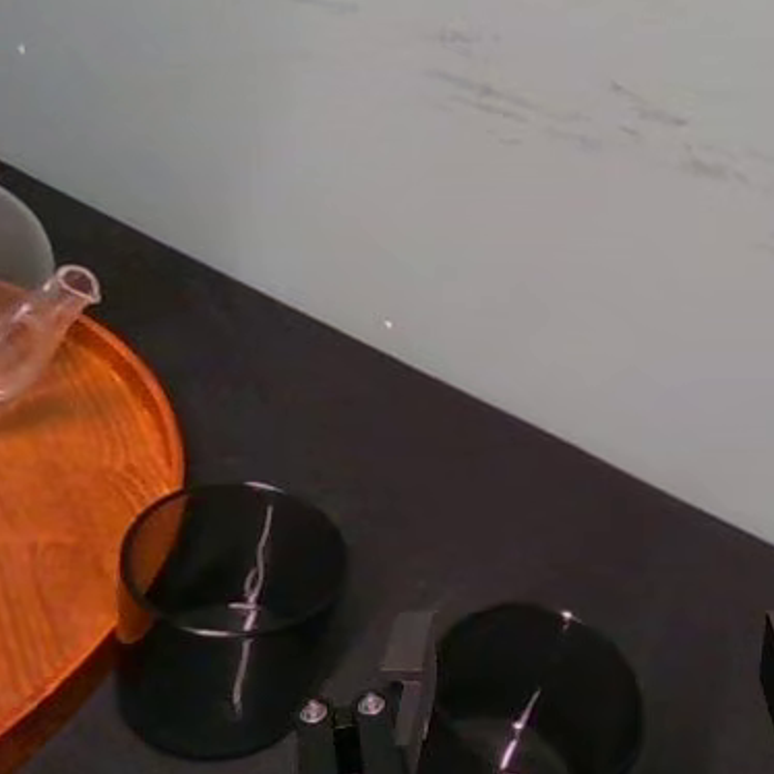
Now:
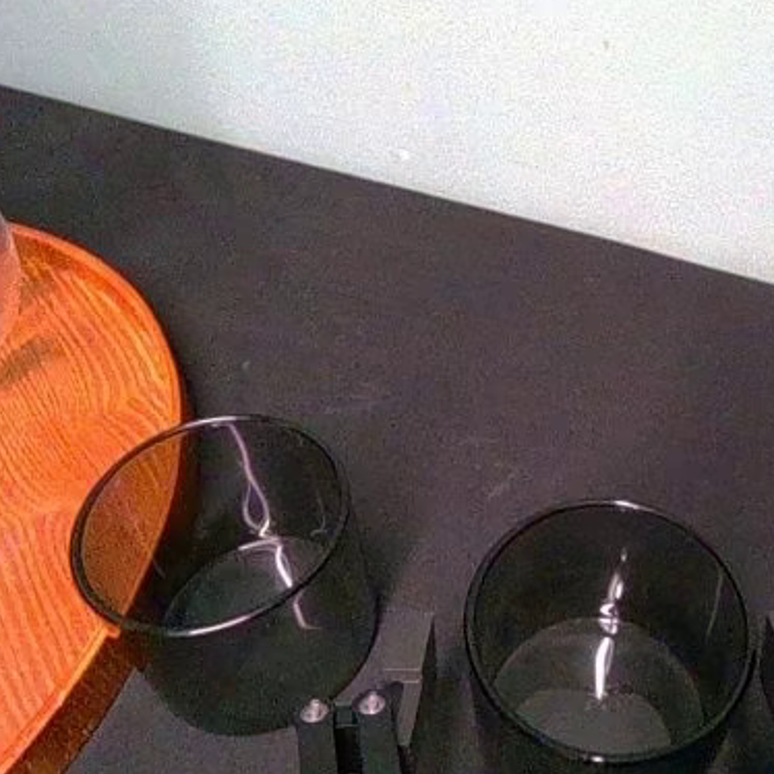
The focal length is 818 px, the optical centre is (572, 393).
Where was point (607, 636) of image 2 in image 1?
[512, 735]
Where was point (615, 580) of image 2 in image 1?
[535, 685]
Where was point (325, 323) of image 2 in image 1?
[303, 442]
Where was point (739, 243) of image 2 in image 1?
[648, 453]
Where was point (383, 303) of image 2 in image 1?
[354, 436]
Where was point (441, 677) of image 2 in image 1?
hidden
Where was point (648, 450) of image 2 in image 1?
[557, 596]
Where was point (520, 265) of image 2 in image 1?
[471, 433]
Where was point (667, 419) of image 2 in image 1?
[575, 575]
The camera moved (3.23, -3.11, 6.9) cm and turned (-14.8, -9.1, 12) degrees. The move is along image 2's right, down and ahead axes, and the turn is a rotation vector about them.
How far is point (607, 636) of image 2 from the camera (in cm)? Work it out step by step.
Same point in image 1: (512, 735)
Lens distortion: small
Without the rotation = (512, 735) rotated by (14.8, 9.1, -12) degrees = (688, 500)
Parallax in y = 500 - 636 = -136 px
Pixels from centre = 500 - 393 = 107 px
Depth = (focal length × move down - pixels from centre × move ahead) / parallax = (818 × (-3.11) - 107 × 6.9) / (-136) = (-2543.98 - 738.3) / (-136) = -3282.28 / (-136) = 24.1 cm
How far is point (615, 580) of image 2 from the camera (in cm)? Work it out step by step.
Same point in image 1: (535, 685)
Lens distortion: small
Without the rotation = (535, 685) rotated by (14.8, 9.1, -12) degrees = (701, 453)
Parallax in y = 453 - 580 = -127 px
Pixels from centre = 453 - 393 = 60 px
Depth = (focal length × move down - pixels from centre × move ahead) / parallax = (818 × (-3.11) - 60 × 6.9) / (-127) = (-2543.98 - 414) / (-127) = -2957.98 / (-127) = 23.3 cm
